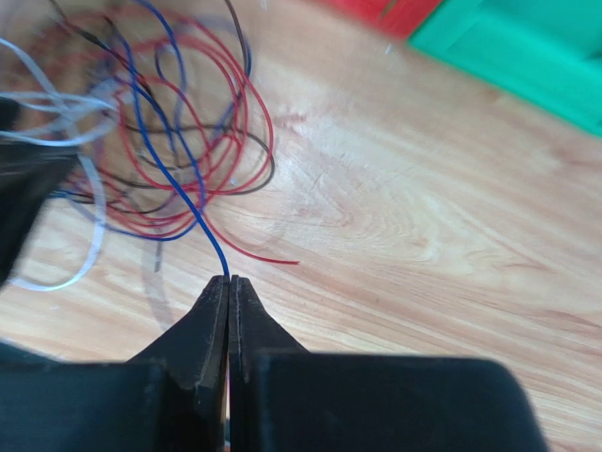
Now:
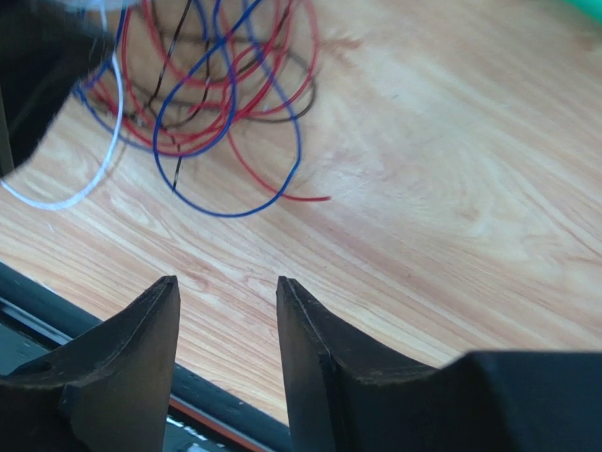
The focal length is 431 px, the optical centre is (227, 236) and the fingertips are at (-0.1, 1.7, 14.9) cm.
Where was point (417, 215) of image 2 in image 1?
[376, 250]
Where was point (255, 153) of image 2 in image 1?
[229, 219]
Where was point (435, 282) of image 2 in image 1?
[400, 302]
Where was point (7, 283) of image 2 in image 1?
[21, 359]
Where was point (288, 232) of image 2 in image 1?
[267, 280]
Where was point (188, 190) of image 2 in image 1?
[174, 258]
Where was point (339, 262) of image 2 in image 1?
[315, 298]
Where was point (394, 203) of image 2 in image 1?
[355, 243]
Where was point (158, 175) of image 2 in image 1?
[147, 250]
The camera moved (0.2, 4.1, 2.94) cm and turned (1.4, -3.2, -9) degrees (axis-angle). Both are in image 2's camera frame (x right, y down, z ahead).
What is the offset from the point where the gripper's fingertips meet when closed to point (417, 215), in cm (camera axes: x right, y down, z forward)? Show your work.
In image 1: (376, 250)
Lens distortion: small
Without the rotation = (376, 250) rotated by (-1.4, 3.2, 9) degrees = (399, 287)
Disparity in y = 287 - 215 = 72 px
Pixels from centre = 287 - 236 = 51 px
Depth = (focal length * move down - pixels from centre * move ahead) / disparity = (431 * 4.1 - 51 * 2.94) / 72 = (1767.1 - 149.94) / 72 = 1617.16 / 72 = 22.5 cm
Right of the camera = (x - centre x) * depth / focal length = (417 - 227) * 22.5 / 431 = 9.9 cm
Down from the camera = (y - centre y) * depth / focal length = (215 - 236) * 22.5 / 431 = -1.1 cm
From the fingertips = (right, down, depth) - fingertips = (9.9, -1.1, 22.5) - (-0.1, 1.7, 14.9) = (10.0, -2.8, 7.6) cm
Between the fingers? no
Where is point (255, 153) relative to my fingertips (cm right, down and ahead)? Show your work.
In image 1: (229, 219)
Lens distortion: small
Without the rotation = (229, 219) rotated by (-1.4, 3.2, 9) degrees = (255, 232)
Disparity in y = 232 - 153 = 79 px
Pixels from centre = 232 - 236 = -4 px
Depth = (focal length * move down - pixels from centre * move ahead) / disparity = (431 * 4.1 - (-4) * 2.94) / 79 = (1767.1 - (-11.76)) / 79 = 1778.86 / 79 = 22.5 cm
Right of the camera = (x - centre x) * depth / focal length = (255 - 227) * 22.5 / 431 = 1.5 cm
Down from the camera = (y - centre y) * depth / focal length = (153 - 236) * 22.5 / 431 = -4.3 cm
From the fingertips = (right, down, depth) - fingertips = (1.5, -4.3, 22.5) - (-0.1, 1.7, 14.9) = (1.6, -6.0, 7.6) cm
Between the fingers? no
